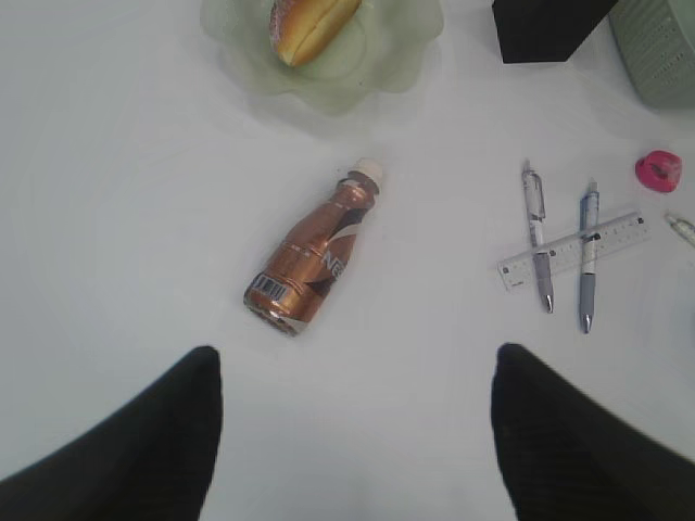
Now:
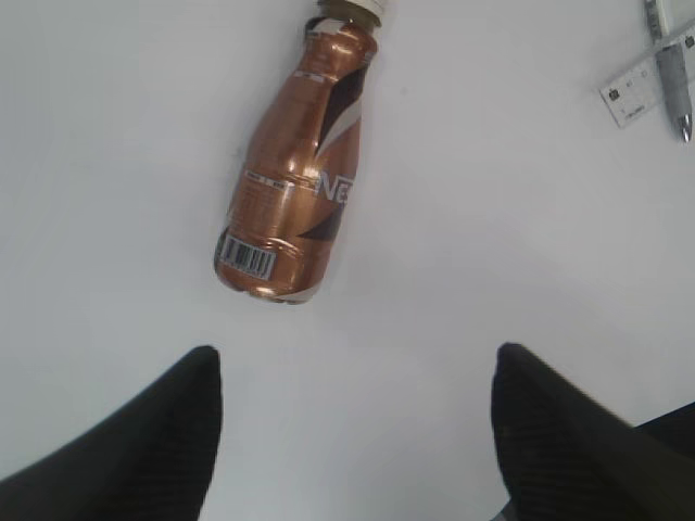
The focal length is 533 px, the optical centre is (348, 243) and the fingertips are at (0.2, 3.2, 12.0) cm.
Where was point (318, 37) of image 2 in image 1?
[344, 187]
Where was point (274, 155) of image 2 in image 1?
[304, 236]
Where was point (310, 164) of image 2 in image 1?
[323, 244]
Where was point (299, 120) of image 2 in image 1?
[323, 222]
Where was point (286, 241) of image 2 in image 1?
[297, 283]
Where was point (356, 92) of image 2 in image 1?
[357, 220]
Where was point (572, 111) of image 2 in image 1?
[480, 274]
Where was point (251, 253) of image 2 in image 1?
[273, 285]
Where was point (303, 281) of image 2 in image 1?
[299, 313]
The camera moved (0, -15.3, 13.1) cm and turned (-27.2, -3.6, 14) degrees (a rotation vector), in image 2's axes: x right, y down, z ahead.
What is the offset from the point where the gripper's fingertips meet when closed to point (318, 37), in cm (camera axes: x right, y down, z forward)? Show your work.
Match in image 1: (344, 187)
Lens distortion: small
Without the rotation = (344, 187) rotated by (27.2, 3.6, -14) degrees = (329, -104)
Shift in y = -104 − 37 = -141 px
Pixels from centre = -104 − 243 = -347 px
Depth = (focal length × move down − pixels from centre × move ahead) / shift = (533 × (-15.3) − (-347) × 13.1) / (-141) = (-8154.9 − (-4545.7)) / (-141) = -3609.2 / (-141) = 25.6 cm
Right of the camera = (x − centre x) × depth / focal length = (318 − 348) × 25.6 / 533 = -1.4 cm
Down from the camera = (y − centre y) × depth / focal length = (37 − 243) × 25.6 / 533 = -9.9 cm
From the fingertips = (right, down, depth) − fingertips = (-1.4, -9.9, 25.6) − (0.2, 3.2, 12.0) = (-1.6, -13.1, 13.6) cm
If I closed now, would that point be between the fingertips? no
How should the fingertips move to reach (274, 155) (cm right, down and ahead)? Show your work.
Match in image 1: (304, 236)
Lens distortion: small
Without the rotation = (304, 236) rotated by (27.2, 3.6, -14) degrees = (300, -28)
Shift in y = -28 − 155 = -183 px
Pixels from centre = -28 − 243 = -271 px
Depth = (focal length × move down − pixels from centre × move ahead) / shift = (533 × (-15.3) − (-271) × 13.1) / (-183) = (-8154.9 − (-3550.1)) / (-183) = -4604.8 / (-183) = 25.2 cm
Right of the camera = (x − centre x) × depth / focal length = (274 − 348) × 25.2 / 533 = -3.5 cm
Down from the camera = (y − centre y) × depth / focal length = (155 − 243) × 25.2 / 533 = -4.2 cm
From the fingertips = (right, down, depth) − fingertips = (-3.5, -4.2, 25.2) − (0.2, 3.2, 12.0) = (-3.7, -7.4, 13.2) cm
If I closed now, would that point be between the fingertips? no
